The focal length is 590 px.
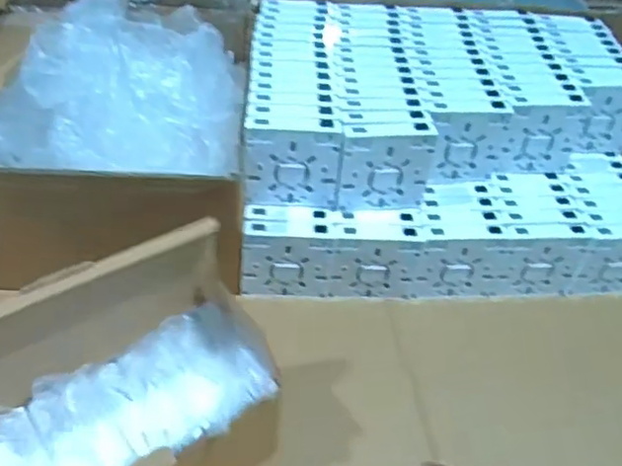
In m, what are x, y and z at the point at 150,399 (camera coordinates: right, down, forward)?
(-0.109, 0.113, 0.401)

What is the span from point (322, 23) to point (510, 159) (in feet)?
0.861

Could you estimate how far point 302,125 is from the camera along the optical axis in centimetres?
52.3

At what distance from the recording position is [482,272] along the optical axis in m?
0.605

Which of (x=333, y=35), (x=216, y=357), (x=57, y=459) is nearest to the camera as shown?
(x=57, y=459)

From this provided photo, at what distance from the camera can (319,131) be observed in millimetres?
524

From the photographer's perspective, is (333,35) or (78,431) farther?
(333,35)

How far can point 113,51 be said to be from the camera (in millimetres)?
559

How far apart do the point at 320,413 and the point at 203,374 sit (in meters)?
0.134

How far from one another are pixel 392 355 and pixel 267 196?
0.640 ft

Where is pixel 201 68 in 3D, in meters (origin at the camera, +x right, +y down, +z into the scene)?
(-0.121, -0.183, 0.657)

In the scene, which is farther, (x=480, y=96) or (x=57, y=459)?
(x=480, y=96)

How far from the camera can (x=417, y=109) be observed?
567mm

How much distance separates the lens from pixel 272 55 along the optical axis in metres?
0.616

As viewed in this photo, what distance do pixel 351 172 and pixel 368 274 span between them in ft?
0.355

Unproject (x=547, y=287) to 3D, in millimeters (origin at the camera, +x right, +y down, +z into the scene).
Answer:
(254, 59, 634)

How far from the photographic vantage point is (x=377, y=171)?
55.4 cm

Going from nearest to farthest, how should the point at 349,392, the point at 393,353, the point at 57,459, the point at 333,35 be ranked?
the point at 57,459, the point at 349,392, the point at 393,353, the point at 333,35

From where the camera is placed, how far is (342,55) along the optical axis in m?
0.626

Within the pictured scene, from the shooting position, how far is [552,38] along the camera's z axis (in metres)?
0.700

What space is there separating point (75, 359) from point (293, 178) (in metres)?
0.252

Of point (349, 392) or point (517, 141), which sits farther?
point (517, 141)

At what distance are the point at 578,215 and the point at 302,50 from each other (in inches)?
13.14
